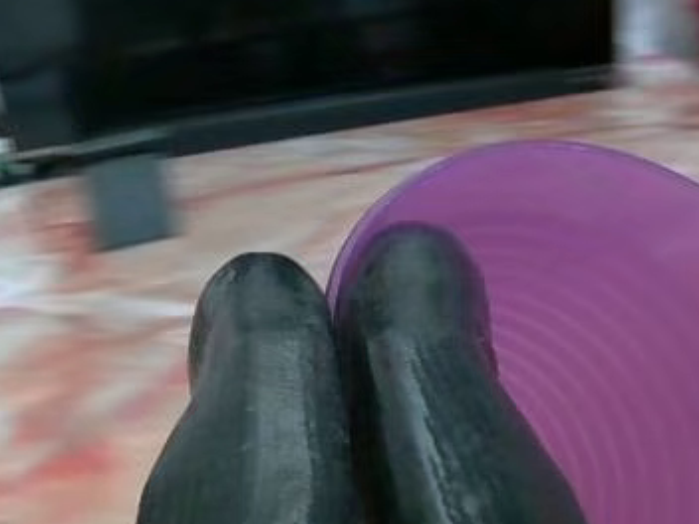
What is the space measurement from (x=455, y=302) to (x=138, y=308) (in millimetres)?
440

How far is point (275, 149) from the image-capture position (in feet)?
2.707

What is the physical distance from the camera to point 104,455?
361 mm

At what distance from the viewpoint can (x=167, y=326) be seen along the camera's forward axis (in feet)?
1.555

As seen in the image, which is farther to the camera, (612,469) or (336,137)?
(336,137)

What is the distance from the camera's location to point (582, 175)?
12.5 centimetres

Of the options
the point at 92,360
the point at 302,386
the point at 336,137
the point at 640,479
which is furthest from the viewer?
the point at 336,137

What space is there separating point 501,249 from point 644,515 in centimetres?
4.4

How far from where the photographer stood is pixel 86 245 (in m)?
0.635

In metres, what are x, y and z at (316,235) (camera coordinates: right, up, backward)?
(-0.025, 0.019, -0.580)

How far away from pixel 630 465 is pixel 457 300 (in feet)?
0.179

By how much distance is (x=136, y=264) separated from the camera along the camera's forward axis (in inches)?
22.63

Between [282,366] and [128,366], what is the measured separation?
38.1 centimetres

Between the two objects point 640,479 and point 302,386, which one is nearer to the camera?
point 302,386

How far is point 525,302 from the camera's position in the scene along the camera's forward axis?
132mm

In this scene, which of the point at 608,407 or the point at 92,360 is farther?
the point at 92,360

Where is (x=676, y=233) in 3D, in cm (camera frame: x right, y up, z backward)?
(4.7, 0.4, -12.4)

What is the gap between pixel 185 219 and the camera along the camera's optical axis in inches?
26.03

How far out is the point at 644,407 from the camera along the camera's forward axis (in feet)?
0.421

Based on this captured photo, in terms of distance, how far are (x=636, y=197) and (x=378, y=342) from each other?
6.0cm

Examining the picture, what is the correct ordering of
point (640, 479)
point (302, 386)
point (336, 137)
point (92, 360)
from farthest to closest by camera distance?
point (336, 137), point (92, 360), point (640, 479), point (302, 386)

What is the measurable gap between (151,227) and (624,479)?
0.518m

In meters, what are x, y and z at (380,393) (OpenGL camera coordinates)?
(0.003, -0.012, -0.074)
